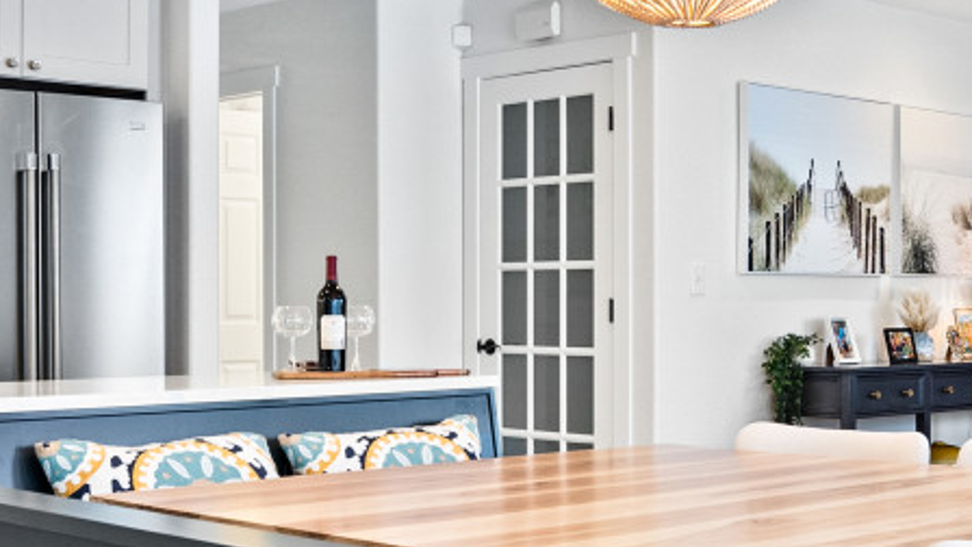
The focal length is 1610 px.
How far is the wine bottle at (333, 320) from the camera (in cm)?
403.1
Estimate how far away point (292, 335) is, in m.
3.848
